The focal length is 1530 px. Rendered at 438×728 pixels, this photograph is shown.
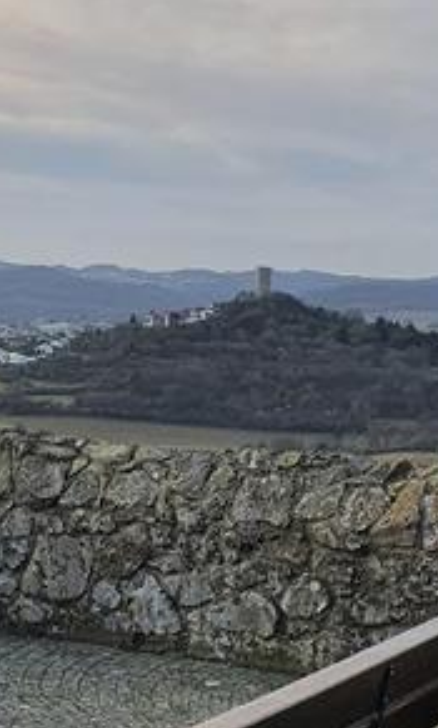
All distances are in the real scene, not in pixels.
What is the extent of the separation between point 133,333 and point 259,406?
2.98 m

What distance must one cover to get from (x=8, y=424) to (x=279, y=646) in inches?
88.8

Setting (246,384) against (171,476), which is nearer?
(171,476)

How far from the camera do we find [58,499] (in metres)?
8.50

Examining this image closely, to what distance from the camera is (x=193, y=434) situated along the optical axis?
9.23m

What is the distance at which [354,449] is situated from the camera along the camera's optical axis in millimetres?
8440

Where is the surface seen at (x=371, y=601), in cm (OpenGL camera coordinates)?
(78, -122, -779)

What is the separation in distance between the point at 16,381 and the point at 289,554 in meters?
4.16

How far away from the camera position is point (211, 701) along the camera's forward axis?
749cm

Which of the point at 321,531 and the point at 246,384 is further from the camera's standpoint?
the point at 246,384

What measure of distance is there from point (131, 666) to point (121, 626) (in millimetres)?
374

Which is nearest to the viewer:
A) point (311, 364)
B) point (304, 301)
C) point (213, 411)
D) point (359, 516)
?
point (359, 516)

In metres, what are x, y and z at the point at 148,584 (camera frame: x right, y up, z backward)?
(-0.38, -1.21, -8.32)

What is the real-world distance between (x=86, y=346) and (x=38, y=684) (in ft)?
19.0

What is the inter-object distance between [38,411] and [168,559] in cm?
215

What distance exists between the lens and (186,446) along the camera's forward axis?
8.56 m

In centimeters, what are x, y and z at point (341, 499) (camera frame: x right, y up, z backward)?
(64, -70, -791)

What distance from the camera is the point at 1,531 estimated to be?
861 cm

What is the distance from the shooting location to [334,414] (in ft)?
33.5

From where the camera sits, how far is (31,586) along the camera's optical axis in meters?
8.52

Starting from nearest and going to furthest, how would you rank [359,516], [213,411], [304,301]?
1. [359,516]
2. [213,411]
3. [304,301]

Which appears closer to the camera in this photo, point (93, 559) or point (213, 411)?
point (93, 559)

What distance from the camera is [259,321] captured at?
1323 centimetres
